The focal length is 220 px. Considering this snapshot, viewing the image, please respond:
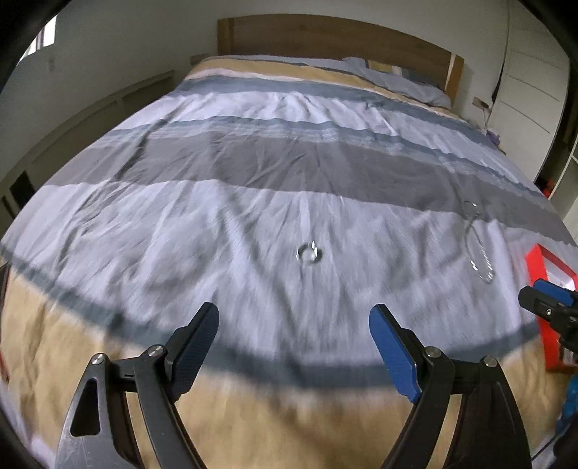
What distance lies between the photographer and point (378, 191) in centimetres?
26.9

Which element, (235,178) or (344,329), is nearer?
(344,329)

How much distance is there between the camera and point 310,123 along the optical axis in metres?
0.42

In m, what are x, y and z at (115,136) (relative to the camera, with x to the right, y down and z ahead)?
(-0.472, -0.291, 0.397)

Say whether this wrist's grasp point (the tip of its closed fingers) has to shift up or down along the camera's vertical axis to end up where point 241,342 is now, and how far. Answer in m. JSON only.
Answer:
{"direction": "down", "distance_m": 0.035}

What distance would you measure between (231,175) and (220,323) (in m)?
0.19

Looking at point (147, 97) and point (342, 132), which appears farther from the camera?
point (147, 97)

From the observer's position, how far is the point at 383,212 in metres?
0.24

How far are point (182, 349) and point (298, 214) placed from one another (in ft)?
0.60

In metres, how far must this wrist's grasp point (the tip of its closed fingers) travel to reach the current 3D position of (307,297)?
0.05

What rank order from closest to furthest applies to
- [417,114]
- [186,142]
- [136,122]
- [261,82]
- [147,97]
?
[186,142], [136,122], [417,114], [261,82], [147,97]

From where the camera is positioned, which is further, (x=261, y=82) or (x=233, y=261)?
(x=261, y=82)

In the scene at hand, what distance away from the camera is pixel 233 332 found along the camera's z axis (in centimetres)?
15.2

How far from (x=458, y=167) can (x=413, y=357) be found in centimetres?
50.4

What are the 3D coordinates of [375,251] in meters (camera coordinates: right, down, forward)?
(0.079, 0.005, 0.205)

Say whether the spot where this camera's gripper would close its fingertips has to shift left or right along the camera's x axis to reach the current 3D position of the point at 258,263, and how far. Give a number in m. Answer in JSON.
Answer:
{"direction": "left", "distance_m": 0.030}

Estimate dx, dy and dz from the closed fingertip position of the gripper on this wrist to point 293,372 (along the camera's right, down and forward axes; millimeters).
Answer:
(0, 53, 5)

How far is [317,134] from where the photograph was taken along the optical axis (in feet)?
1.24

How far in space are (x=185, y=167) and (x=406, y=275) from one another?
31.2cm

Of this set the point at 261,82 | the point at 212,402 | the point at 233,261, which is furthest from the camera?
the point at 261,82

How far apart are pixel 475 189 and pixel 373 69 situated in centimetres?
130.8

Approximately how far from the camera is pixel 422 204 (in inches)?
10.30

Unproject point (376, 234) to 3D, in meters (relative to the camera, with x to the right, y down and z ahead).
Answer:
(0.086, -0.012, 0.219)

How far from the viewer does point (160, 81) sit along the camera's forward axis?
1157mm

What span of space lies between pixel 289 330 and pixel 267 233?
97 mm

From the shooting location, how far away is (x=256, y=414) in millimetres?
112

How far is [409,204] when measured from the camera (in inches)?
10.17
